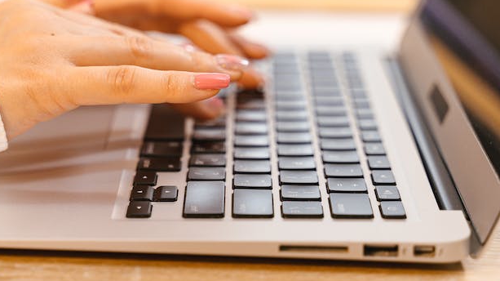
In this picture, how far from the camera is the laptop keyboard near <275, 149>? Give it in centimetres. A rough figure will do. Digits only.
59
